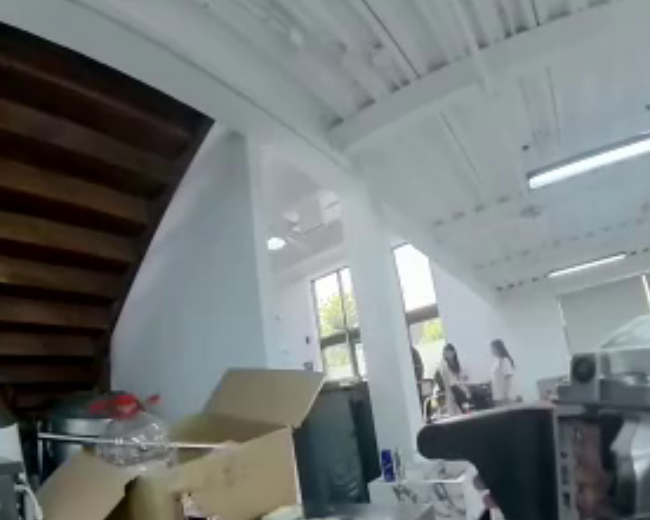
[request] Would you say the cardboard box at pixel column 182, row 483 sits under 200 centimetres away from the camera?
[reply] Yes.
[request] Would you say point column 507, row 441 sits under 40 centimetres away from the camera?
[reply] Yes.
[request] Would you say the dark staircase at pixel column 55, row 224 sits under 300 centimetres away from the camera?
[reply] Yes.
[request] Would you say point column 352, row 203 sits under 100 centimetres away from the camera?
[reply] No.
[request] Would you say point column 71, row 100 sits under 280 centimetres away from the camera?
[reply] Yes.
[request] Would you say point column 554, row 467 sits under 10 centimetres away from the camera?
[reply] No.
